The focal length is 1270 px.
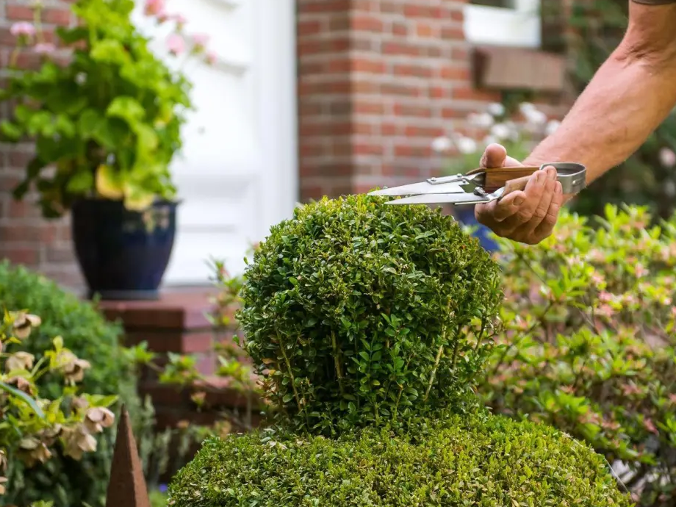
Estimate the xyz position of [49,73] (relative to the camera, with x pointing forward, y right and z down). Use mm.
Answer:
(4672, -1047, -653)

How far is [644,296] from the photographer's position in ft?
11.4

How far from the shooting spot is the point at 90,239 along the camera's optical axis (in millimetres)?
4794

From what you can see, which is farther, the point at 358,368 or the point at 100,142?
the point at 100,142

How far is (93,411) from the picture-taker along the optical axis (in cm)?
284

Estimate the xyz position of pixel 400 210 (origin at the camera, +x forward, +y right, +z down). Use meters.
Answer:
(2.22, 0.11, -0.08)

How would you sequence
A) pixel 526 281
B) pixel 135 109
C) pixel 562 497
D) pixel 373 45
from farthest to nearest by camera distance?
1. pixel 373 45
2. pixel 135 109
3. pixel 526 281
4. pixel 562 497

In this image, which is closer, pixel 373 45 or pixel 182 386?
pixel 182 386

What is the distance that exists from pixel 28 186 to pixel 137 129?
1.74ft

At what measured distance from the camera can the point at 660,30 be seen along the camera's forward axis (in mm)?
2612

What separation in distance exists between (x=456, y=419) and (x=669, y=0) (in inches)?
40.4

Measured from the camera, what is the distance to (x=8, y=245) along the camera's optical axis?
16.2 feet

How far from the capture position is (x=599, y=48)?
281 inches

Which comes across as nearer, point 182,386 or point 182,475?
point 182,475

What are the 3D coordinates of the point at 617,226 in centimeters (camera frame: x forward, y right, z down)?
(387, 86, -8)

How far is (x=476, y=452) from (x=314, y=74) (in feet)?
13.9

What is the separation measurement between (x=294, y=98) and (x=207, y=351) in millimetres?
1987

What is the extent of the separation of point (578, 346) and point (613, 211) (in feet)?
2.18

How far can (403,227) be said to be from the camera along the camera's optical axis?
2.18m

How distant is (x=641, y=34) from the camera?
2.63m

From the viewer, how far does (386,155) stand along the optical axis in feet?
20.1

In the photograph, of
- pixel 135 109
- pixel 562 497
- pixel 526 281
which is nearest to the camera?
pixel 562 497

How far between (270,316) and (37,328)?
1.79m
